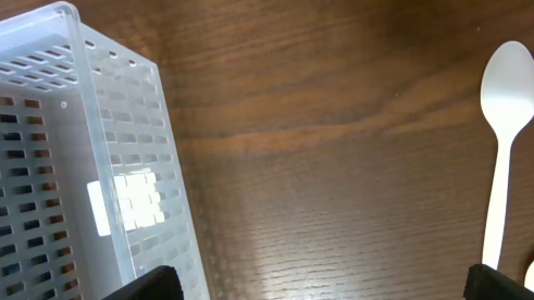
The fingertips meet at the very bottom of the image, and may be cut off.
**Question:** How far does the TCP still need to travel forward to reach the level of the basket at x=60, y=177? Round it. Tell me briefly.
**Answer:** 0.18 m in the pointing direction.

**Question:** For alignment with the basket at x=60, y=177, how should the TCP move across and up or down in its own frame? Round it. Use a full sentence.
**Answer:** It's 0.21 m left and 0.06 m down in the gripper's frame.

